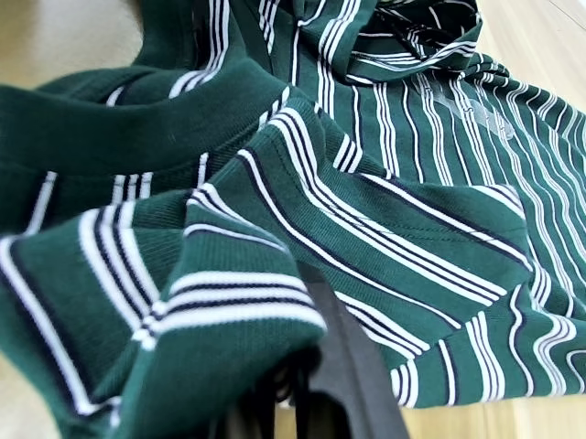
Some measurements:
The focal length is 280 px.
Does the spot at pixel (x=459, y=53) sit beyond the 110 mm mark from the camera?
Yes.

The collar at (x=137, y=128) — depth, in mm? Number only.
101

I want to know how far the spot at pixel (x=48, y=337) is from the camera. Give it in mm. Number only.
79

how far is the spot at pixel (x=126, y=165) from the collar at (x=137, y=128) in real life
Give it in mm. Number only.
14

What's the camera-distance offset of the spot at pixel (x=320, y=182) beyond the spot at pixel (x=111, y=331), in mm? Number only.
38

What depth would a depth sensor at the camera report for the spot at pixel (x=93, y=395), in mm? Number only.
76

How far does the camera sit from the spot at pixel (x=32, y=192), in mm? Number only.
94

